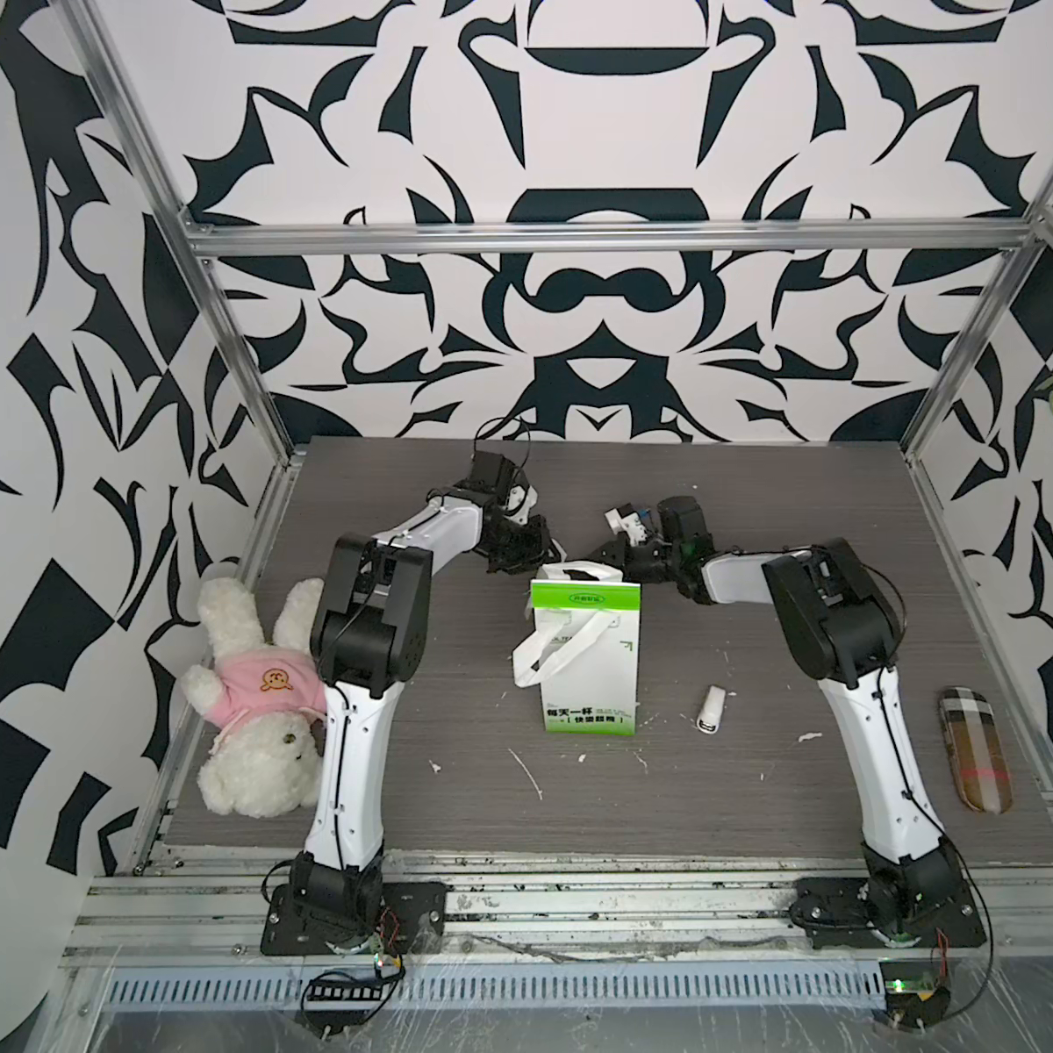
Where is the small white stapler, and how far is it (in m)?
(706, 723), 0.887 m
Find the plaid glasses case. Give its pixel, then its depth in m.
(975, 742), 0.851 m
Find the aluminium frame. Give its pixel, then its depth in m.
(1035, 234), 0.922 m
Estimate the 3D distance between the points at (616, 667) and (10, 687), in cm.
63.0
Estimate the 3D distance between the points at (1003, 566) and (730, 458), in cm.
47.0
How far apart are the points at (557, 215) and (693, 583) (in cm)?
55.3
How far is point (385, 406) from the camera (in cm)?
119.6
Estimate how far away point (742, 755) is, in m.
0.875
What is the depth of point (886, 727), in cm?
65.1
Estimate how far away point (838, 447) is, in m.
1.244
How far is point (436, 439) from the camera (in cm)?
123.0
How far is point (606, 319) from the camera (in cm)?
107.7
